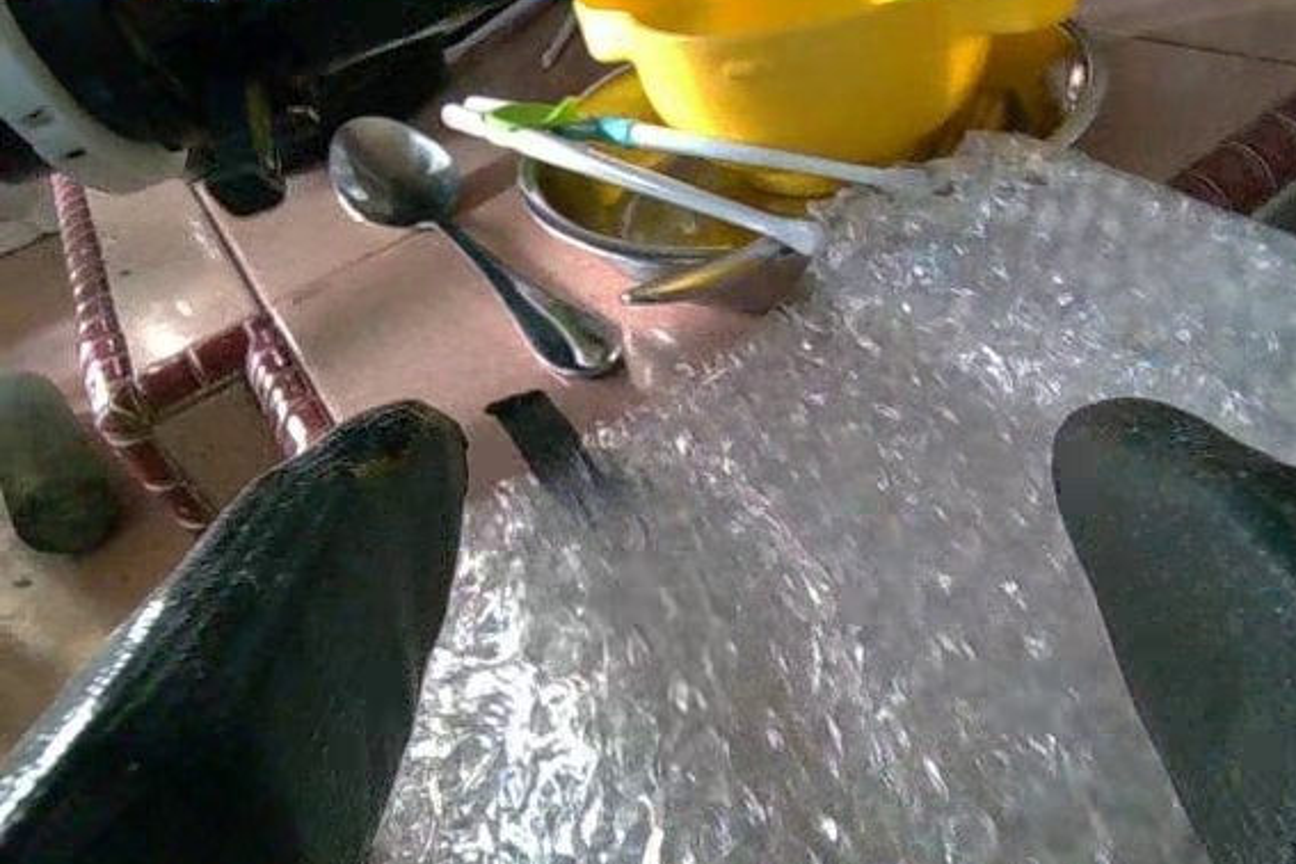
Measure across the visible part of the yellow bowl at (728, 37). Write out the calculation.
True span ≈ 11.5 cm
Endpoints: (586, 37), (988, 37)
Apparent span = 988 - 586 = 402 px
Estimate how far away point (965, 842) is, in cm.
10.3
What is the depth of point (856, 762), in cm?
11.4
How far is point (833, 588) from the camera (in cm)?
13.4
